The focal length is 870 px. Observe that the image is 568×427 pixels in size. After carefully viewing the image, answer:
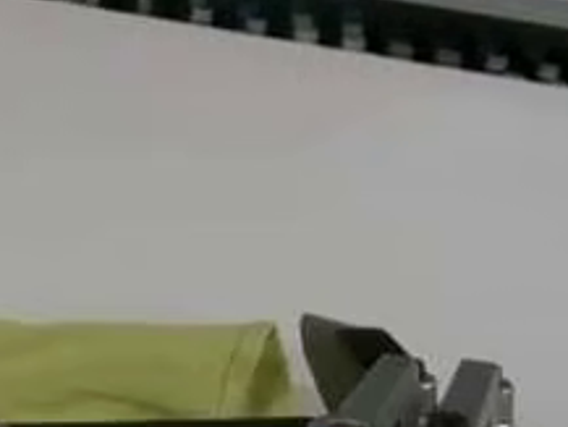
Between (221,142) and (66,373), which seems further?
(221,142)

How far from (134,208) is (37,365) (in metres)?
0.121

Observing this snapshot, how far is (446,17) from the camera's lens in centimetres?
139.4

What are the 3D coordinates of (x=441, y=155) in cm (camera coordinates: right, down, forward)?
(9.0, -3.5, 54.2)

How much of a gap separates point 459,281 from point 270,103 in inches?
6.95

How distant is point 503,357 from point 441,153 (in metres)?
0.173

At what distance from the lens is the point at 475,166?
0.541 metres

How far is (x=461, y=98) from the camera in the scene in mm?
616

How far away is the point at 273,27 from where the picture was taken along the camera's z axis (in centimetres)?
130.4

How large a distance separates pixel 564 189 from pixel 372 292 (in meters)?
0.177

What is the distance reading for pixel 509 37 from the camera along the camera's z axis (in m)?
1.419

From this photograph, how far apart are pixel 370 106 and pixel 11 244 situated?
0.913ft

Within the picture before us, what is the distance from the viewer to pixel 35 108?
48.5cm

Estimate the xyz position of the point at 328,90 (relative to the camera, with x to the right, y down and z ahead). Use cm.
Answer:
(2.7, -8.2, 58.5)

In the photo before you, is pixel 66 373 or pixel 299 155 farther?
pixel 299 155

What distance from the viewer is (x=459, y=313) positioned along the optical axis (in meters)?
0.421

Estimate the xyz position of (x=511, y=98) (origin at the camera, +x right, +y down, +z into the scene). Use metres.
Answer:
(0.152, -0.080, 0.631)

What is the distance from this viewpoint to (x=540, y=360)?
40.7cm

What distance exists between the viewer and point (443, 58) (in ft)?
4.350

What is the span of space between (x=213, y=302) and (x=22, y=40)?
10.45 inches
